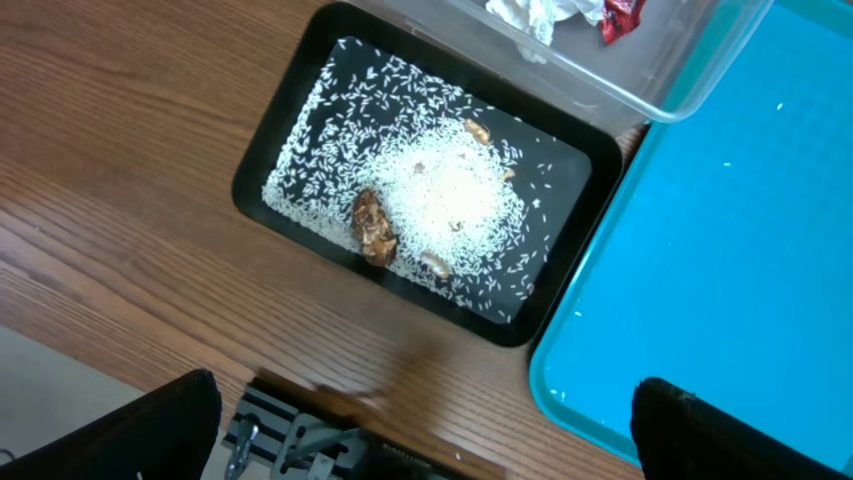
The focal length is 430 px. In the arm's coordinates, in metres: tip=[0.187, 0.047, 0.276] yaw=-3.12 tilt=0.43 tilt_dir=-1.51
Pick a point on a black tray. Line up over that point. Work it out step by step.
Black tray: pixel (273, 159)
Going straight down, the gripper lands at: (432, 272)
Offset right in the image ≈ -0.140 m
Offset up in the image ≈ 0.098 m
Image right, in the arm's axes = (cos(yaw), sin(yaw)) = (cos(-3.12), sin(-3.12)) = (-1.000, -0.022)
Image up, in the arm's axes = (-sin(yaw), cos(yaw)) = (0.022, -1.000)
Move = offset right · image right + offset up · image up = -0.140 · (-1.000, -0.022) + 0.098 · (0.022, -1.000) = (0.142, -0.095) m
Target = tip + move = (0.187, 0.047) + (0.142, -0.095) = (0.329, -0.048) m
Distance to move = √(0.142² + (-0.095)²) = 0.171 m
Lined up to begin with (within 0.02 m)? 0.171 ≥ 0.02, so no
